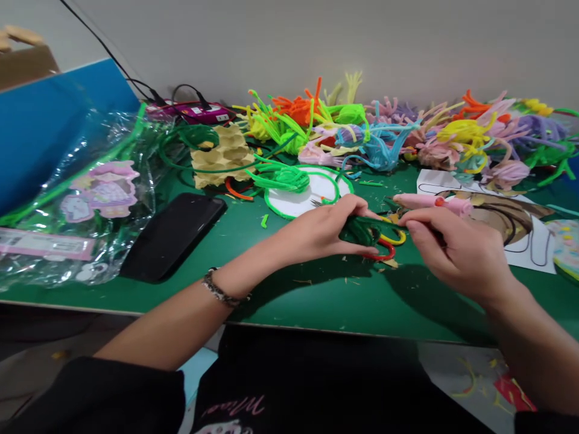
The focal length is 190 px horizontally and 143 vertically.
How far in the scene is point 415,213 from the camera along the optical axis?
0.14 m

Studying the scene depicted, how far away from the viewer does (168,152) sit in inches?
15.92

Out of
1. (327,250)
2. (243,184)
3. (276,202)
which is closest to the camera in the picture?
(327,250)

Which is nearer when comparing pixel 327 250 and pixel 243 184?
pixel 327 250

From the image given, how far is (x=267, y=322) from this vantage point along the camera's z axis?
8.76 inches

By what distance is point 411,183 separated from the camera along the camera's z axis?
1.130 feet

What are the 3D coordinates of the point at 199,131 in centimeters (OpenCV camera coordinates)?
(-14.5, -18.7, 33.9)

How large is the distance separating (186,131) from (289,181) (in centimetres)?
20.7

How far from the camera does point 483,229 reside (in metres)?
0.12

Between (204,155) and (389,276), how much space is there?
1.319 feet

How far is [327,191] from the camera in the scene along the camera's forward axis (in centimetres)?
32.5

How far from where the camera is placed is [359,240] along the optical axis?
0.19m

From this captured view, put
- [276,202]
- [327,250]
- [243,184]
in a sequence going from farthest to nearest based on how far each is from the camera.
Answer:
[243,184]
[276,202]
[327,250]

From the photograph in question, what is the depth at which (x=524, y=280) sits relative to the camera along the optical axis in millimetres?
232

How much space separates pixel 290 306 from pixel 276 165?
27.1 cm

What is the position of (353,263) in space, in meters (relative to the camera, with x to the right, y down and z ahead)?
(0.089, 0.085, 0.251)

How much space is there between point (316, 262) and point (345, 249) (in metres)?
0.08

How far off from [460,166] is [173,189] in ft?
1.75

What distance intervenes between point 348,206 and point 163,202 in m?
0.31

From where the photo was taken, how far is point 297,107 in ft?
1.19

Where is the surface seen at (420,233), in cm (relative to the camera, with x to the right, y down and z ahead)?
(10.7, 1.8, 14.2)
